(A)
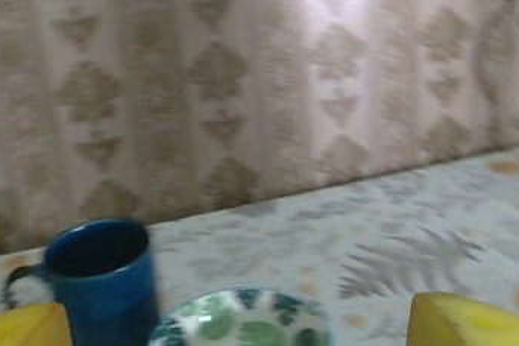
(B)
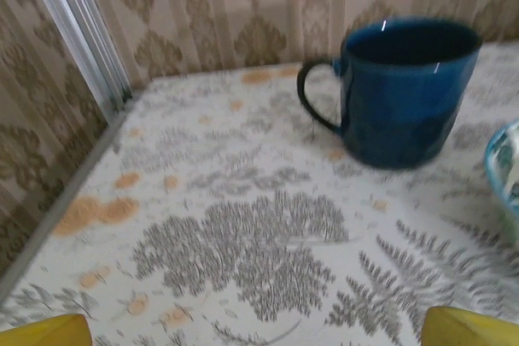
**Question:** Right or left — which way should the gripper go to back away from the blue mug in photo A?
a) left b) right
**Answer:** b

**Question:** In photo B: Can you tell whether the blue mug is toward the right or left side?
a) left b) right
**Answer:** b

